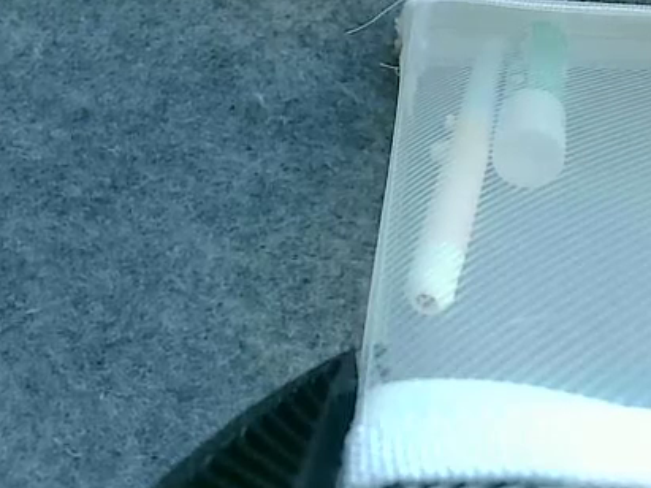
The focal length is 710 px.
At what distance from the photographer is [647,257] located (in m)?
0.236

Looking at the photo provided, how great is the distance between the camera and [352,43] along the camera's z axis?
31.7cm

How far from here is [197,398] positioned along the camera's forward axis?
0.281 meters

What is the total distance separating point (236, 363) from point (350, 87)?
4.96 inches

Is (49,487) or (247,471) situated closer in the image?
(247,471)

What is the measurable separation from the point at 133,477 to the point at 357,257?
12.0 centimetres

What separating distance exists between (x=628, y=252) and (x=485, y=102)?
7.5 cm

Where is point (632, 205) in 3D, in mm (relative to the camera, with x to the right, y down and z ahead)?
(107, -14, 243)

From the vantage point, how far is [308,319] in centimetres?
28.5

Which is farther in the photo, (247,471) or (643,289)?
(643,289)

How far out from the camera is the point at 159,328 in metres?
0.289

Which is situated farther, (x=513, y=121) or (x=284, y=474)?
(x=513, y=121)

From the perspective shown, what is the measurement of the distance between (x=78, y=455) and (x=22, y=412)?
28 millimetres

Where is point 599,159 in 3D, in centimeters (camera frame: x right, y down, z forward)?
(9.8, -3.0, 25.1)

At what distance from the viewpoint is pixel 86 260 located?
299mm

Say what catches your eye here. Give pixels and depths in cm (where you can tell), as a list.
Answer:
- capped tube [526, 124]: 25.8 cm
- white pen [458, 189]

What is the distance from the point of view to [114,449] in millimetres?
279

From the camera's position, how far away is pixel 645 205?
24.3 centimetres
